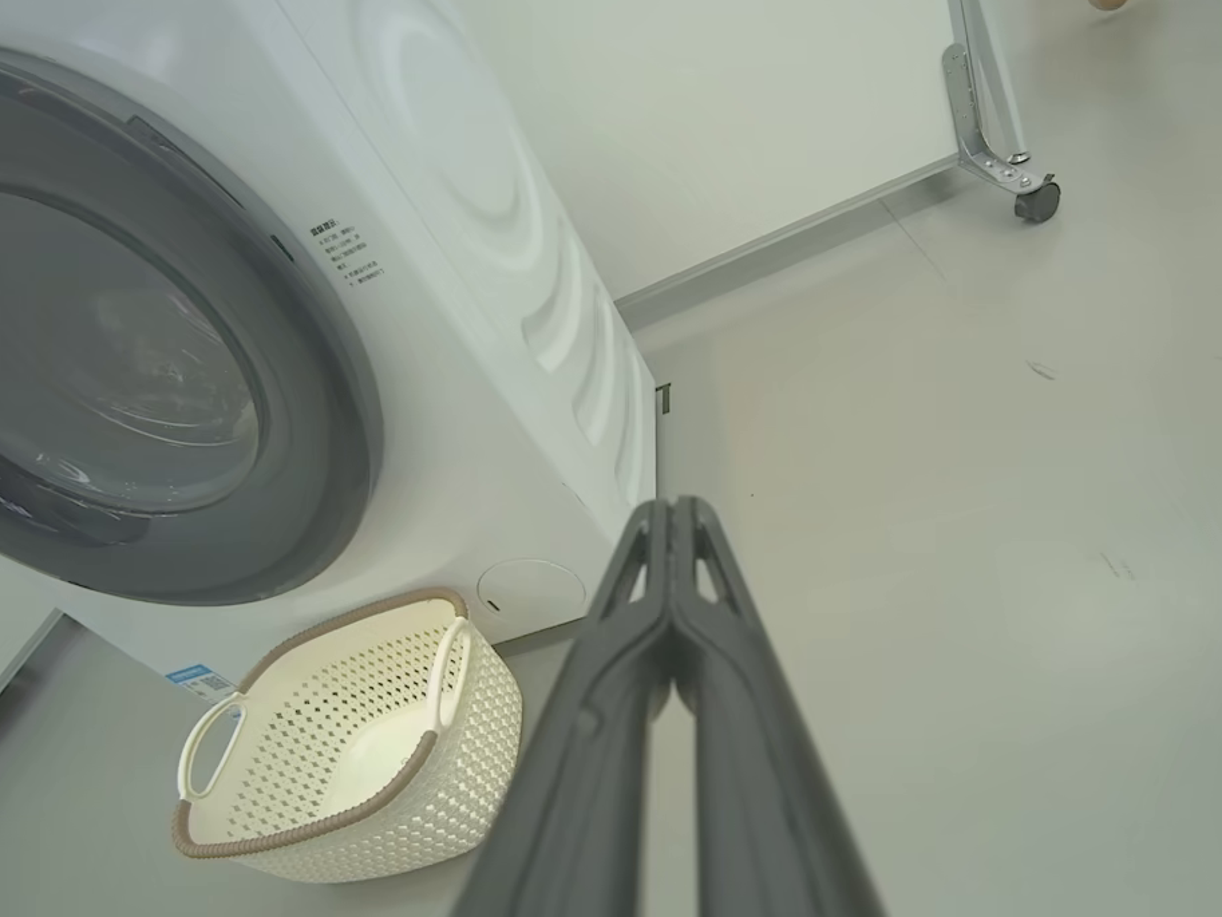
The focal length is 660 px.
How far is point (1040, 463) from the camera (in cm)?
61.6
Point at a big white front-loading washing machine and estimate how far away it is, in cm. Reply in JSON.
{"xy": [205, 392], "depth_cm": 54.7}
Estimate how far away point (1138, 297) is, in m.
0.729
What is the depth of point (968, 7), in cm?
93.0
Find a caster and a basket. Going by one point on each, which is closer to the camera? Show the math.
Caster: at (1037, 202), depth: about 91.1 cm
Basket: at (407, 785), depth: about 46.8 cm
Compare the depths: 46.8 < 91.1
Answer: basket
